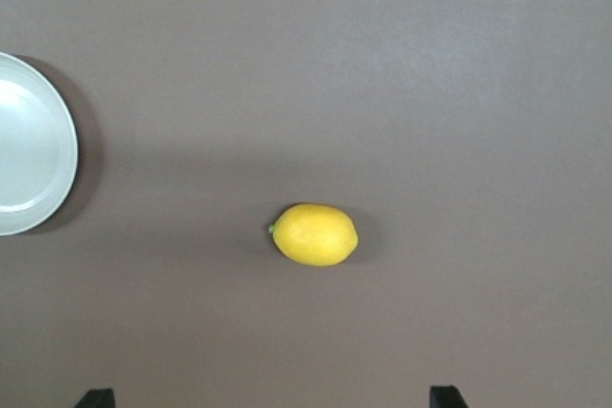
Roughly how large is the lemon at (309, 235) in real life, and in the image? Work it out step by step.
True span ~ 9.0 cm
Endpoints: (270, 235), (357, 235)
Span in pixels = 357 - 270 = 87 px
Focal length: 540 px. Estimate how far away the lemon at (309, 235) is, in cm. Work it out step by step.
Distance = focal length * true span / span in pixels = 540 * 9.0 / 87 = 55.9 cm
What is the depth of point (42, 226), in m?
0.602
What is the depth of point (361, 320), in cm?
60.8
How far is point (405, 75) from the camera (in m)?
0.553
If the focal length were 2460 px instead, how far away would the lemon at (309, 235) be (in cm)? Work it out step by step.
Distance = focal length * true span / span in pixels = 2460 * 9.0 / 87 = 254.5 cm
